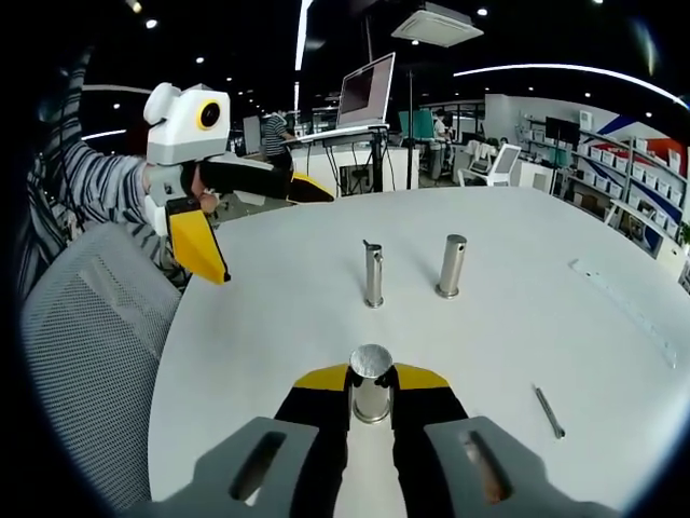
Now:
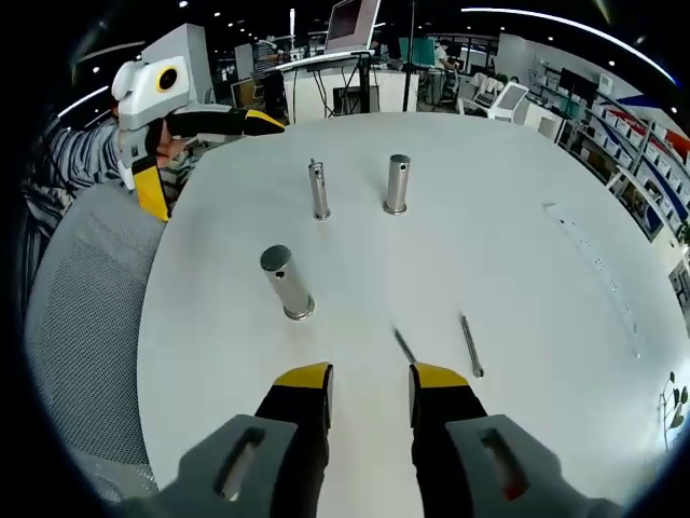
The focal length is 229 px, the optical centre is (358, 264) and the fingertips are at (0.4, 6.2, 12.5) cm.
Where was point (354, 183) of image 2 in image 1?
[399, 267]
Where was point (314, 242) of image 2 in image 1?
[370, 333]
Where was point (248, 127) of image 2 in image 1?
[294, 192]
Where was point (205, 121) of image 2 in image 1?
[243, 177]
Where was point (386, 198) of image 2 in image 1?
[439, 280]
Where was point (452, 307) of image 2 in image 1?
[523, 381]
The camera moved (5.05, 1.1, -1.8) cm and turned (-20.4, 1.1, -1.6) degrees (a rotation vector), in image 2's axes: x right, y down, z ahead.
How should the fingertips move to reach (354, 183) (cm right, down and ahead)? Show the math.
Same point in image 1: (399, 267)
Lens distortion: small
Without the rotation = (399, 267) rotated by (20.4, -1.1, 1.6) degrees = (398, 184)
Disparity in x = 398 − 354 = 44 px
Pixels from centre = 398 − 358 = 40 px
Depth = (focal length × move right − pixels from centre × move ahead) / disparity = (229 × 5.05 − 40 × (-1.8)) / 44 = (1156.45 − (-72)) / 44 = 1228.45 / 44 = 27.9 cm
Right of the camera ≈ -0.6 cm
Down from the camera ≈ -10.3 cm
From the fingertips = (right, down, depth) − fingertips = (-0.6, -10.3, 27.9) − (0.4, 6.2, 12.5) = (-1.0, -16.5, 15.4) cm
Would the fingertips close on that exact spot? no
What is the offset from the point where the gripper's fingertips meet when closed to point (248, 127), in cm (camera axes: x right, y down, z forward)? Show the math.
Same point in image 1: (294, 192)
Lens distortion: too large to triangulate
Depth ≈ 18.9 cm
Right of the camera ≈ -11.7 cm
Down from the camera ≈ -14.4 cm
From the fingertips = (right, down, depth) − fingertips = (-11.7, -14.4, 18.9) − (0.4, 6.2, 12.5) = (-12.1, -20.6, 6.4) cm
Would the fingertips close on that exact spot? no
